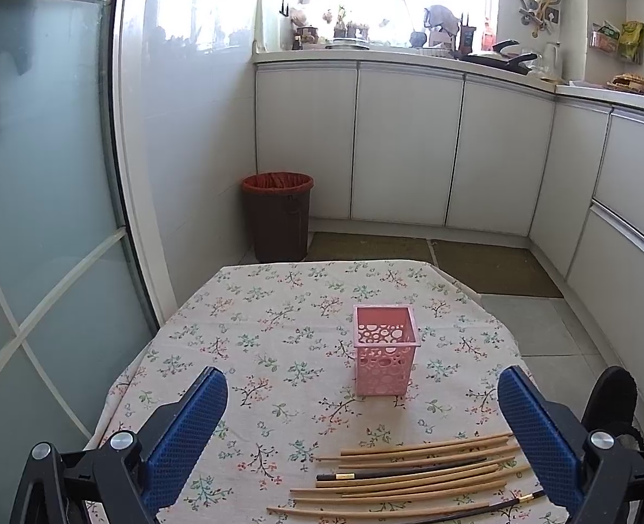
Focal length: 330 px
Please determine whether point (114, 241) is closer to the camera than point (199, 83). Return JSON. Answer: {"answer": true}
As seen in the photo, which lies farther from the camera: point (124, 119) or point (514, 378)? Return JSON. Answer: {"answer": "point (124, 119)"}
quick check: point (538, 247) or point (169, 200) closer to cam? Return JSON. Answer: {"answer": "point (169, 200)"}
Looking at this photo, what's the depth of point (594, 75), in centimetres? A rough figure will do. Return JSON. Answer: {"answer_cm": 102}
